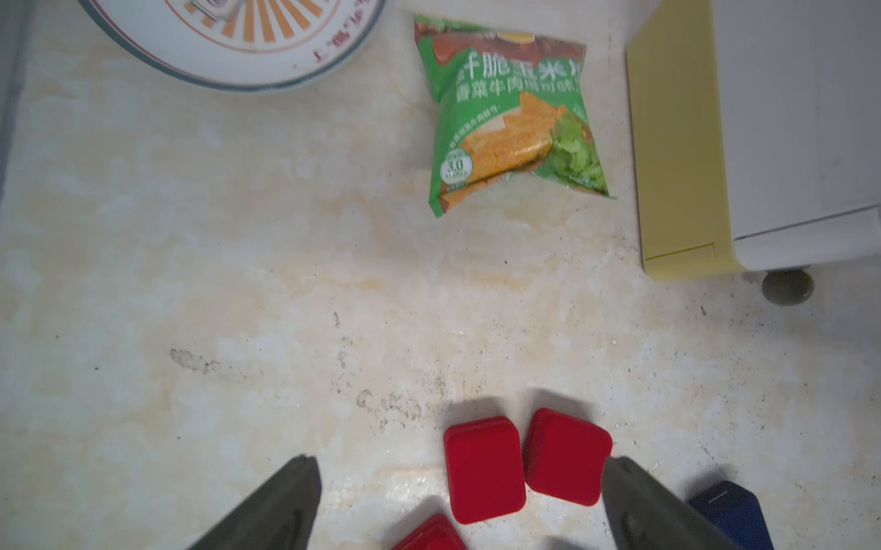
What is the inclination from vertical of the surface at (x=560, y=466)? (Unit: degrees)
88 deg
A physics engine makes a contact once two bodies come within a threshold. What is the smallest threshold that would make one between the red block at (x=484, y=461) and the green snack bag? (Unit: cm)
13.2 centimetres
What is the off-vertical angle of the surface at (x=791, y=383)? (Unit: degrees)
90 deg
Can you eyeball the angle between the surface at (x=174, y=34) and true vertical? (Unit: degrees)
83 deg
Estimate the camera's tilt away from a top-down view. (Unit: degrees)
9 deg
